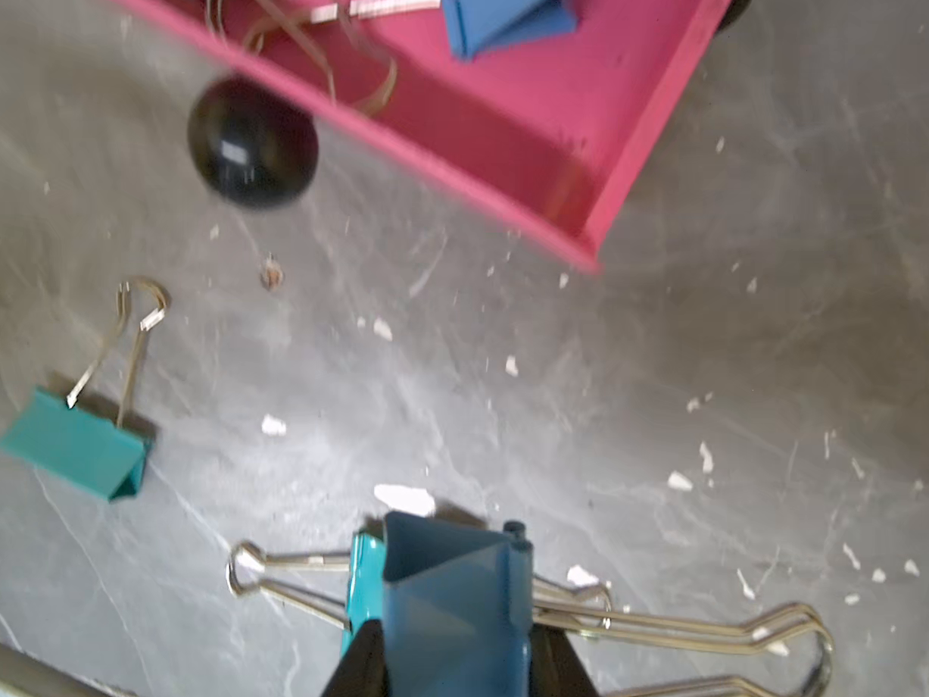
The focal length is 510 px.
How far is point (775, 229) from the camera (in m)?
0.201
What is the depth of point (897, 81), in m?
0.195
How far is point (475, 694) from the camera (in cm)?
8.3
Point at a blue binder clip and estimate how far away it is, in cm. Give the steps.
Position in the image: (459, 573)
Edge pixels: (386, 660), (529, 660)
Apparent size = 529 - 386 = 143 px
Actual size ~ 2.4 cm
Depth = focal length * actual size / apparent size = 510 * 2.4 / 143 = 8.6 cm
